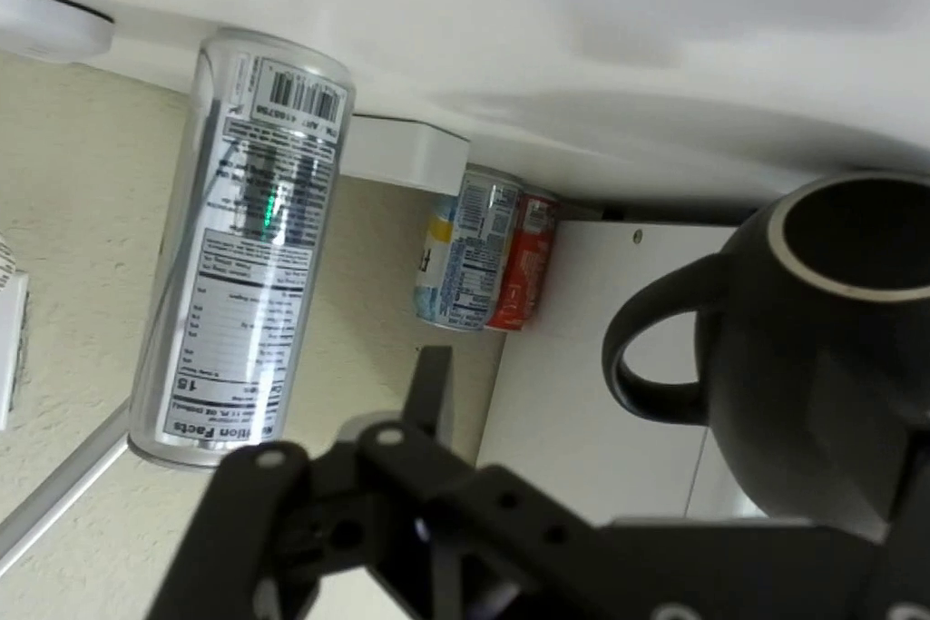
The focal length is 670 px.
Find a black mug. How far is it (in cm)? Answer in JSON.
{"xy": [873, 299], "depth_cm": 17.0}
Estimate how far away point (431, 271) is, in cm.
48.7
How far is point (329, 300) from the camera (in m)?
0.560
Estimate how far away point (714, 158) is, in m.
0.245
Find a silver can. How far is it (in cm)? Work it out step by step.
Location: (272, 94)
Endpoints: (195, 467), (284, 41)
Size in the image = √((284 - 195)² + (467 - 41)²) = 435 px
Actual size ≈ 15.1 cm
Distance = focal length × actual size / size in the image = 670 × 15.1 / 435 = 23.3 cm
